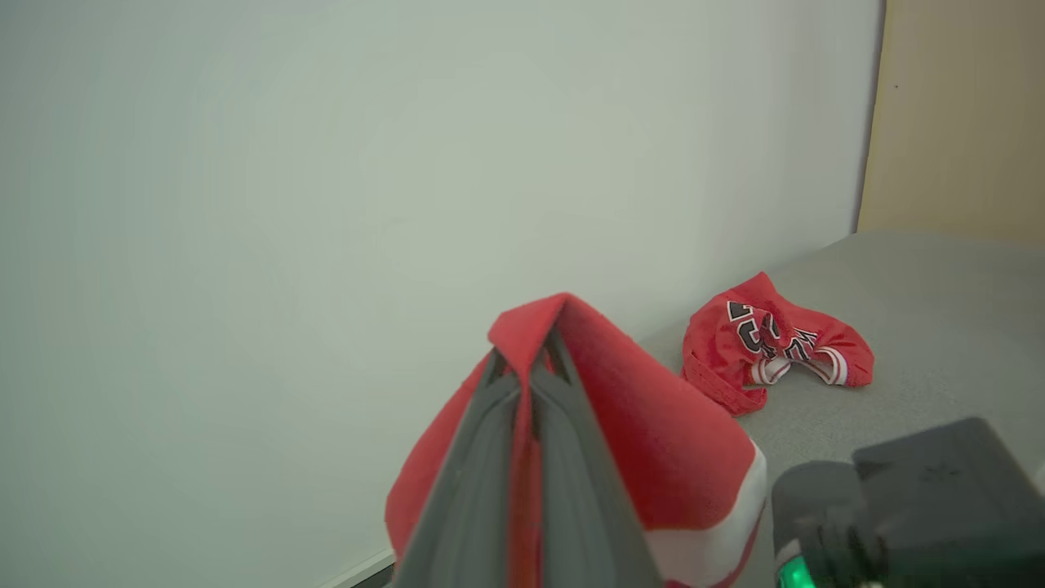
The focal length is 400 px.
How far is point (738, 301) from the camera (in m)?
0.533
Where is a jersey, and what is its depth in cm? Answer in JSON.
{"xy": [771, 350], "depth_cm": 49.9}
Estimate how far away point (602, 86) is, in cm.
66.6
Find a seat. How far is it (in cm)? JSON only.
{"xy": [939, 326], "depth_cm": 57.2}
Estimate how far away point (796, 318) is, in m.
0.526
